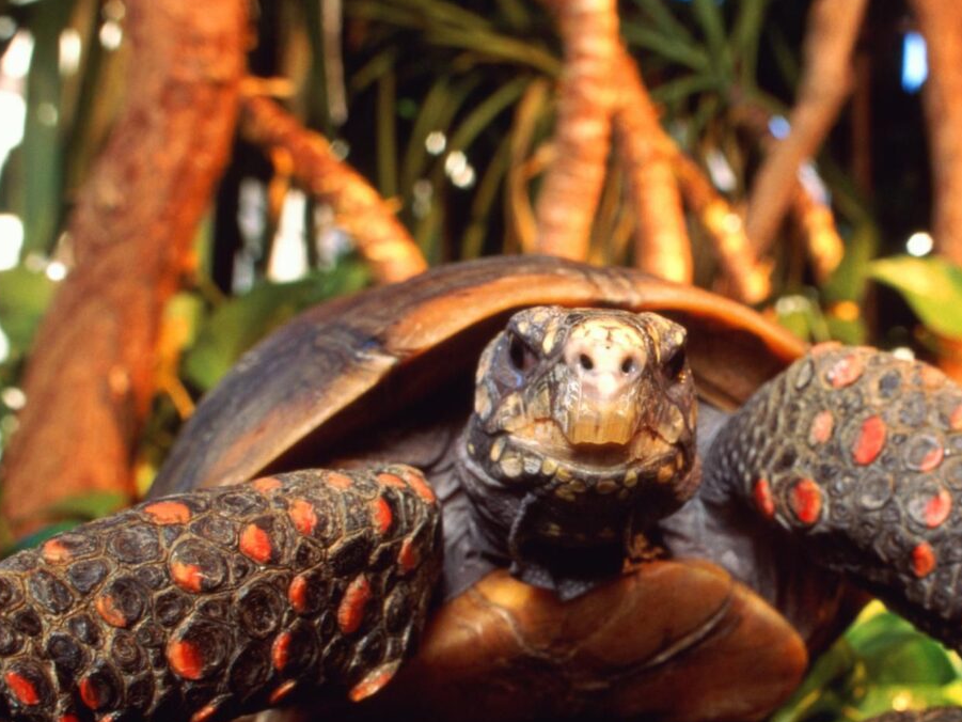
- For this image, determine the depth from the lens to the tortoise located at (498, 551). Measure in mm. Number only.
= 408
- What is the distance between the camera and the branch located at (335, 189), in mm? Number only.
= 744
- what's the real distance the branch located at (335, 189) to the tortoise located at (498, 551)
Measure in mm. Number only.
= 404
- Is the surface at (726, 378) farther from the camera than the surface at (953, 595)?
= yes
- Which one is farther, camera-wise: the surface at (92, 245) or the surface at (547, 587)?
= surface at (92, 245)
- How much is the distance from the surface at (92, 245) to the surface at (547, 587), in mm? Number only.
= 367
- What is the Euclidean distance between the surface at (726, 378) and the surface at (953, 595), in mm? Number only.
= 135
